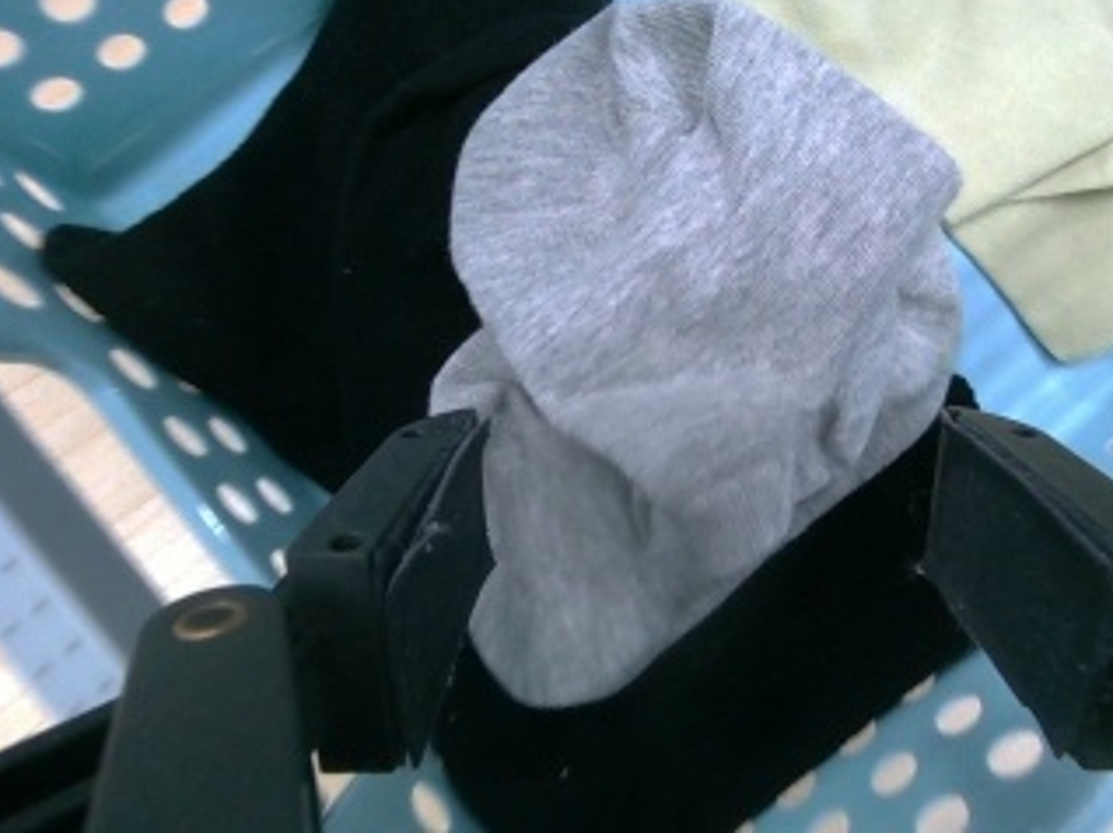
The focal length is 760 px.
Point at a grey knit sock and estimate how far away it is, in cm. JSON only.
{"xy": [701, 369], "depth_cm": 14.2}
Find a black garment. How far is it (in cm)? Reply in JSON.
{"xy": [677, 754], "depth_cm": 14.7}
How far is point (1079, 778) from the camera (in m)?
0.10
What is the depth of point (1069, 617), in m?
0.07
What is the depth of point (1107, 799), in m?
0.09
